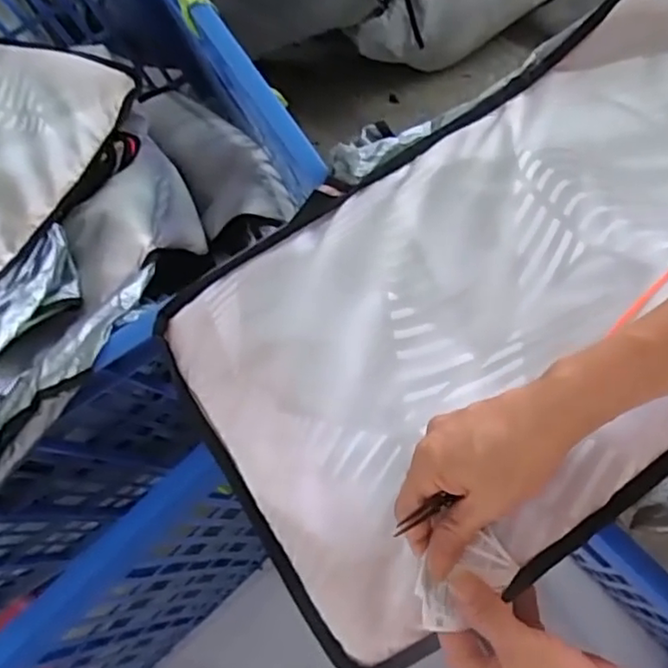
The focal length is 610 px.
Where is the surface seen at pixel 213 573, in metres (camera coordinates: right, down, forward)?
(-0.165, 0.346, 0.934)

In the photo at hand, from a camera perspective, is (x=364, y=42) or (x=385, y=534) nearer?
(x=385, y=534)

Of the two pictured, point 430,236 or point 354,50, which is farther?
point 354,50

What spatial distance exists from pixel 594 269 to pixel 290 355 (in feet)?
0.820

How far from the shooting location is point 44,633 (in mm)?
690

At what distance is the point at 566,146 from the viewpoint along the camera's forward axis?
0.498 metres

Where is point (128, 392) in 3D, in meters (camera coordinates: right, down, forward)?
(-0.224, 0.067, 0.754)

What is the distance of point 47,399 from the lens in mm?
610

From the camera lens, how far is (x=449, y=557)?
380 mm

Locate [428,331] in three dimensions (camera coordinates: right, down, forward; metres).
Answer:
(0.078, -0.002, 0.487)

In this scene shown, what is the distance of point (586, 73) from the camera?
0.536 meters

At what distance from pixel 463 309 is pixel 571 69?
266mm

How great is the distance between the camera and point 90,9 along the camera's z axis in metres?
0.986

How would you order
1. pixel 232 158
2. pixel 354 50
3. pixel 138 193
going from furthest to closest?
pixel 354 50 > pixel 232 158 > pixel 138 193

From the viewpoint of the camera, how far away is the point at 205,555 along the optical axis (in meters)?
0.888

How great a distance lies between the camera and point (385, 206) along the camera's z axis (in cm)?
52.8

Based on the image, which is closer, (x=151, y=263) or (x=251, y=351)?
(x=251, y=351)

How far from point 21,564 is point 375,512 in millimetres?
772

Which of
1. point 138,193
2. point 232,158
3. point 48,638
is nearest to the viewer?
point 48,638

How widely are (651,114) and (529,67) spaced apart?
13.1 centimetres

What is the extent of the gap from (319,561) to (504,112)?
41.3 cm

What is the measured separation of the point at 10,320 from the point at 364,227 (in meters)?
0.365

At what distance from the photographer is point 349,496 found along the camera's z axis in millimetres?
446
